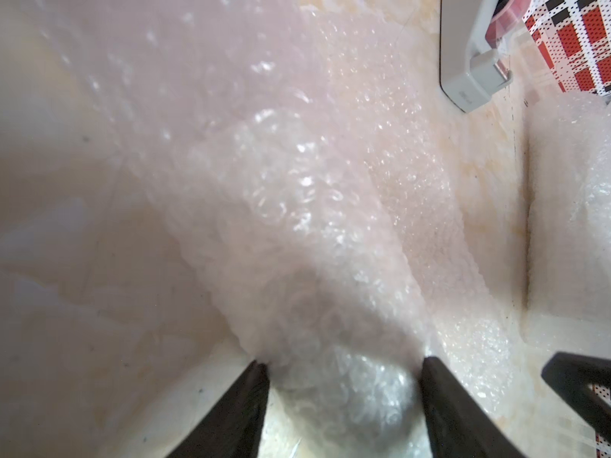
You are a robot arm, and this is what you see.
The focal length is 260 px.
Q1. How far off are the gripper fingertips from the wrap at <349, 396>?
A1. Something like 1.3 cm.

